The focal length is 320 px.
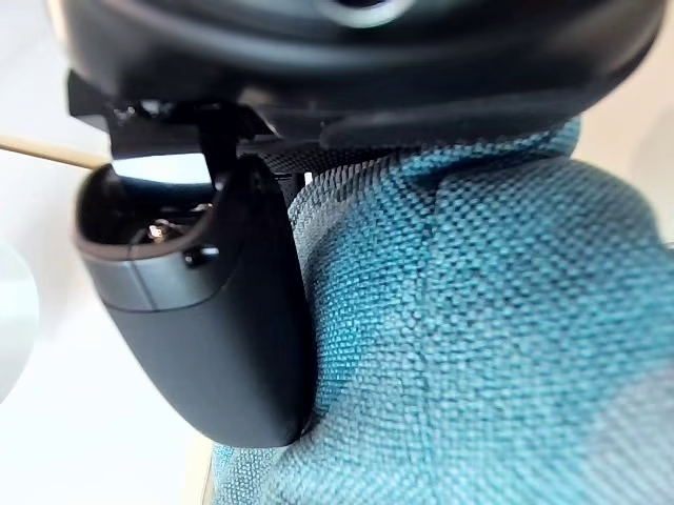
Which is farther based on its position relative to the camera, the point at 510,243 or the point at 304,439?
the point at 304,439

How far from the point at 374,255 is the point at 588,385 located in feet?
0.133

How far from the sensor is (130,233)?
2.14 inches

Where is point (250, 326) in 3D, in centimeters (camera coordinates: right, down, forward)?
(-1.8, 1.4, 6.1)

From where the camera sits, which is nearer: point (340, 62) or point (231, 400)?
point (340, 62)

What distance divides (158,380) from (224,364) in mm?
16

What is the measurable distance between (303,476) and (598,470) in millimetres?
58

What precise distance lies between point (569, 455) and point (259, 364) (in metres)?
0.056

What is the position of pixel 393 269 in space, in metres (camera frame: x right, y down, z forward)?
(0.010, 0.003, 0.063)

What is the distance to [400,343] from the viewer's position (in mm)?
61

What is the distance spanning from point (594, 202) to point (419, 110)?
3.2 centimetres

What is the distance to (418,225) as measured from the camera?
0.062 meters

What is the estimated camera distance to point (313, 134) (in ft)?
0.188

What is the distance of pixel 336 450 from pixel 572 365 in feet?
0.160

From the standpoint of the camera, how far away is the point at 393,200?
65 millimetres

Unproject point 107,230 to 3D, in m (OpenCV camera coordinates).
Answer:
(-0.041, -0.004, 0.054)

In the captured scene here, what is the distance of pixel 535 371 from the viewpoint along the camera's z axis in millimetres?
50

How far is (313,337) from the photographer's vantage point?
0.076 metres

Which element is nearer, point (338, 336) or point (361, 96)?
point (361, 96)

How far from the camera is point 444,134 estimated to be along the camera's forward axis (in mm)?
55

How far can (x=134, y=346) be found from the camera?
0.061 metres
